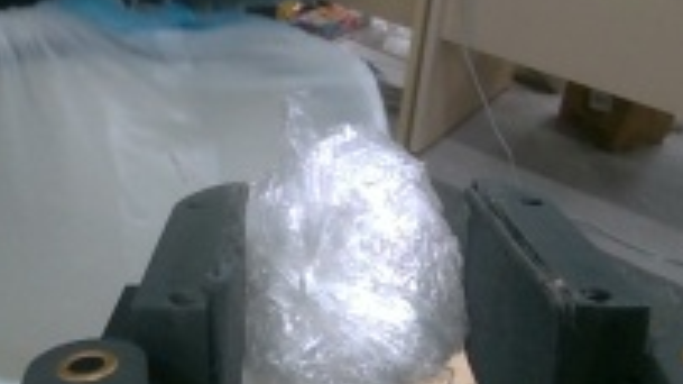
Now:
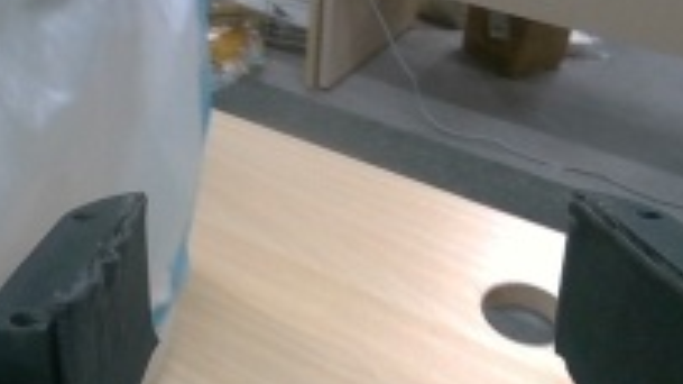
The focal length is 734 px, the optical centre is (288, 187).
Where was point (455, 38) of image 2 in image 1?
[553, 104]
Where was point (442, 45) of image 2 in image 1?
[538, 111]
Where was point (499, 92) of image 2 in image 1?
[597, 167]
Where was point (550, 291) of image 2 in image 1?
out of view
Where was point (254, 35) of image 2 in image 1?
hidden
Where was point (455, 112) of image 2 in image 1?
[550, 188]
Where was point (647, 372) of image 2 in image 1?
on the gripper
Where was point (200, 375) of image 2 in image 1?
out of view
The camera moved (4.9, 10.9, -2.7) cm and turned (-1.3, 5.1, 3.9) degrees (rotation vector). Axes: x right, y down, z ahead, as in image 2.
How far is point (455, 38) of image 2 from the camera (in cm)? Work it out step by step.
Match in image 1: (553, 104)
Lens distortion: small
Corrected for the turn = (553, 104) rotated by (1.3, -5.1, -3.9) degrees = (475, 74)
Parallax in y = 74 − 38 = 36 px
Pixels from centre = 74 − 187 = -113 px
Depth = (focal length × move down − pixels from centre × move ahead) ÷ parallax = (734 × 10.9 − (-113) × (-2.7)) ÷ 36 = (8000.6 − 305.1) ÷ 36 = 7695.5 ÷ 36 = 213.8 cm
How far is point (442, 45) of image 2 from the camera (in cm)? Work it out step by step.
Match in image 1: (538, 111)
Lens distortion: small
Corrected for the turn = (538, 111) rotated by (1.3, -5.1, -3.9) degrees = (462, 82)
Parallax in y = 82 − 45 = 37 px
Pixels from centre = 82 − 187 = -105 px
Depth = (focal length × move down − pixels from centre × move ahead) ÷ parallax = (734 × 10.9 − (-105) × (-2.7)) ÷ 37 = (8000.6 − 283.5) ÷ 37 = 7717.1 ÷ 37 = 208.6 cm
